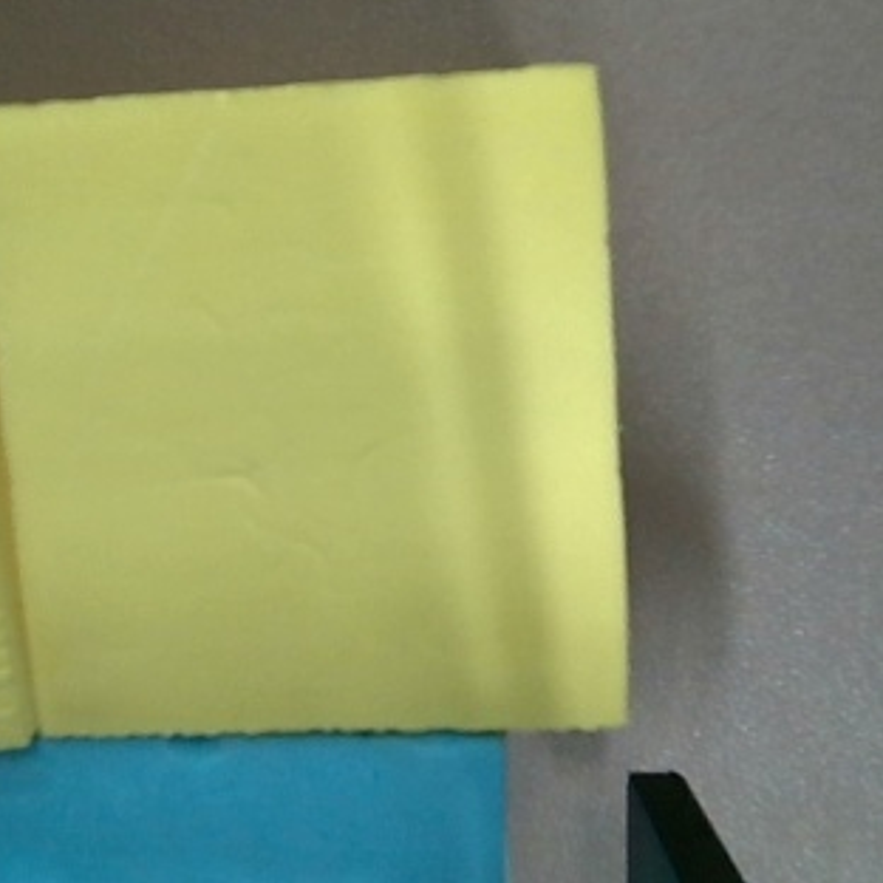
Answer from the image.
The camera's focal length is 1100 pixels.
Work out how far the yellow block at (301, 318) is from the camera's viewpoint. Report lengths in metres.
0.100m.
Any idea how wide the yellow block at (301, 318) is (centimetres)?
5.7cm.
